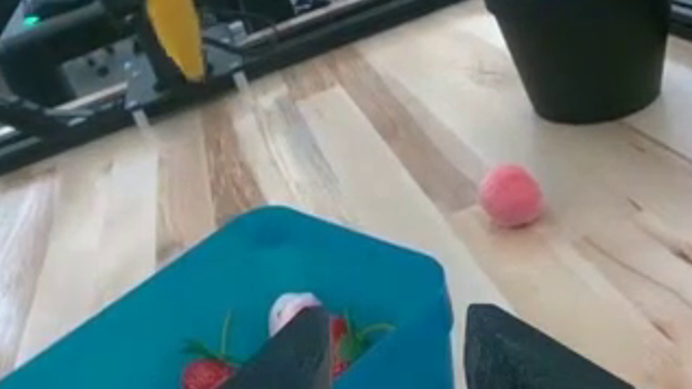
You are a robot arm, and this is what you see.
If the gripper fingers can only open to 5 centimeters, is the pink ball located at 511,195 narrow enough to fit between them?

Yes

Work out the camera-relative left/right, up/down and forward/back move that takes the plant pot located at 583,20 to the spot where the pink ball located at 511,195 is. Give it in cm. Count right and down and forward as positive.

-4.8, 10.0, -2.7

